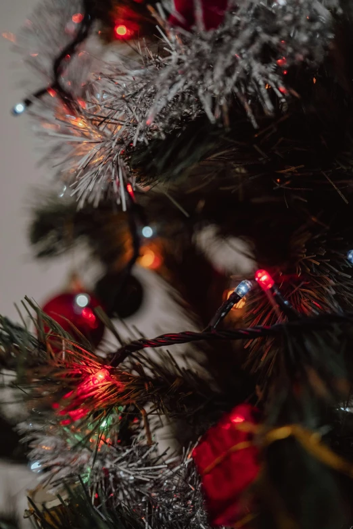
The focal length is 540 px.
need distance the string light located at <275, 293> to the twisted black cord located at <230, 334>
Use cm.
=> 6.3cm
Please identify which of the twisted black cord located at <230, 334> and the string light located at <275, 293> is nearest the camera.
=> The twisted black cord
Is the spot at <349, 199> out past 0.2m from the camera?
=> Yep
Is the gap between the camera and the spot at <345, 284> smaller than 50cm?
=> Yep
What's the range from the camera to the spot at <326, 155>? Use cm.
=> 30.9cm
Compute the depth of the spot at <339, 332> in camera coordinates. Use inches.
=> 9.6in
